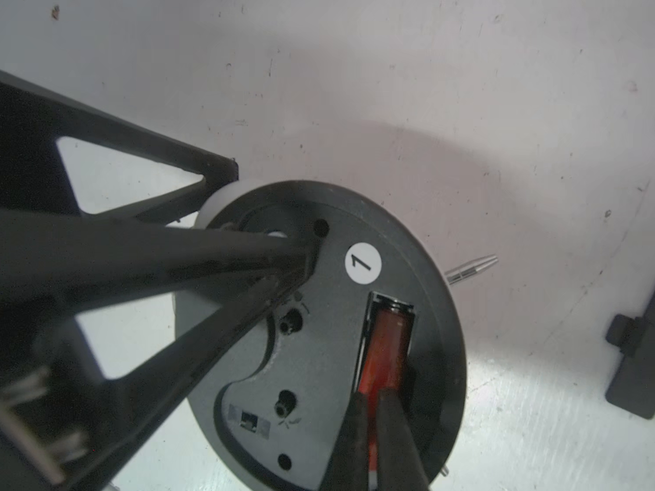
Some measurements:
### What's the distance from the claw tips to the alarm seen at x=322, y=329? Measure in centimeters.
I'd put it at 2.5 centimeters.

